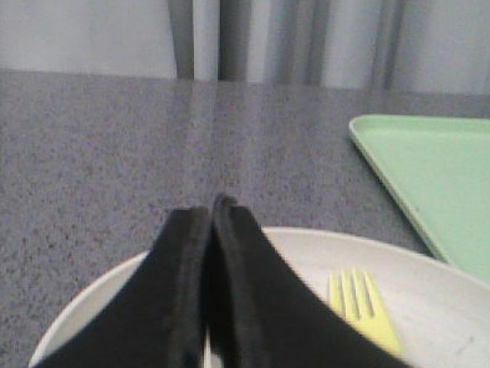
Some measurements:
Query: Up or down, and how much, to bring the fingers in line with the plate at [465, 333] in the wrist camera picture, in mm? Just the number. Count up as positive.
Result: -106
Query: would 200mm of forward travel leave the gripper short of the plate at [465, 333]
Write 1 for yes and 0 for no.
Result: 0
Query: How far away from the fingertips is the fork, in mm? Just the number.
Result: 179
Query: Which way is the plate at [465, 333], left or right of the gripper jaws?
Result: right
